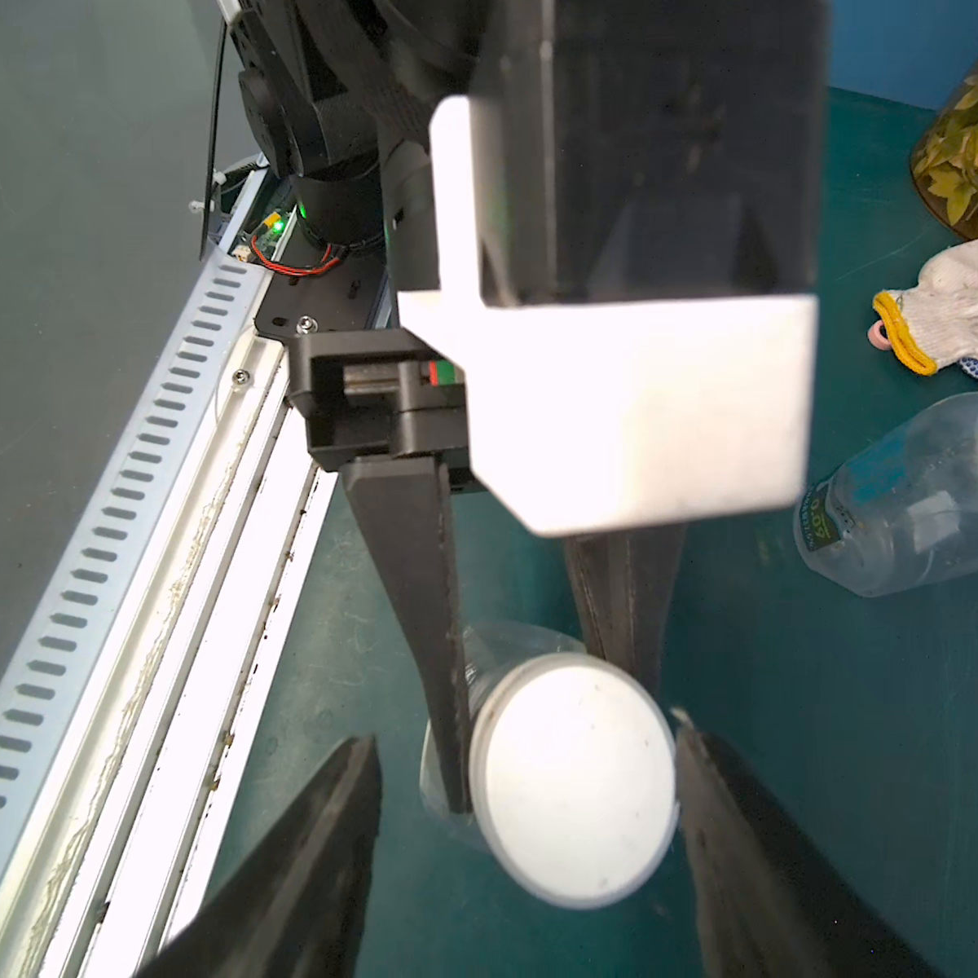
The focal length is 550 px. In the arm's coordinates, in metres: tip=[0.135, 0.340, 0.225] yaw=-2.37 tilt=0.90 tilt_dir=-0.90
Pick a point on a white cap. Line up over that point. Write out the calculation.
White cap: pixel (573, 788)
Where the gripper would land: (515, 767)
Offset right in the image ≈ 0.011 m
Offset up in the image ≈ -0.003 m
Image right, in the arm's axes = (cos(yaw), sin(yaw)) = (cos(-2.37), sin(-2.37)) = (-0.717, -0.697)
Image up, in the arm's axes = (-sin(yaw), cos(yaw)) = (0.697, -0.717)
Move = offset right × image right + offset up × image up = 0.011 × (-0.717, -0.697) + (-0.003) × (0.697, -0.717) = (-0.010, -0.006) m
New position = tip + move = (0.135, 0.340) + (-0.010, -0.006) = (0.125, 0.334) m
Distance to move = √((-0.010)² + (-0.006)²) = 0.012 m
Lined up before moving (within 0.02 m)? 0.012 < 0.02, so yes
